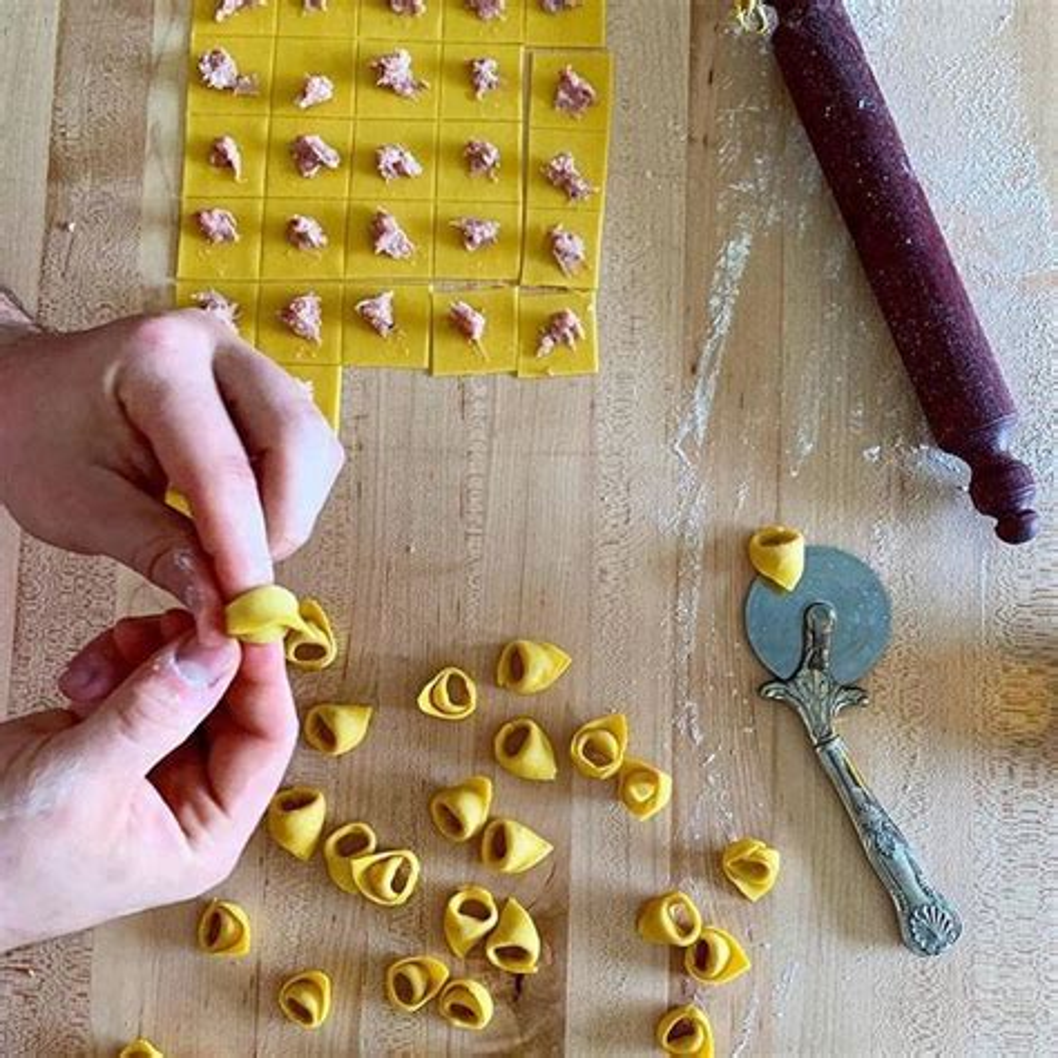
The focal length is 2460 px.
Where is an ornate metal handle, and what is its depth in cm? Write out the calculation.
Location: (891, 858)
Opposite edges: (826, 742), (945, 949)
Apparent span = √((945 − 826)² + (949 − 742)²) = 239 px
Actual span ≈ 10.7 cm
Depth = focal length × actual span / apparent span = 2460 × 10.7 / 239 = 110.1 cm
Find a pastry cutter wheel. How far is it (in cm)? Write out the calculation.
Location: (822, 686)
Opposite edges: (809, 547), (925, 954)
Apparent span = √((925 − 809)² + (954 − 547)²) = 423 px
Actual span ≈ 19.1 cm
Depth = focal length × actual span / apparent span = 2460 × 19.1 / 423 = 111.1 cm
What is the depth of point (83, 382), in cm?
97.2
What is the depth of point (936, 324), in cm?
109.9
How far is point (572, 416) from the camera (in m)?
1.135
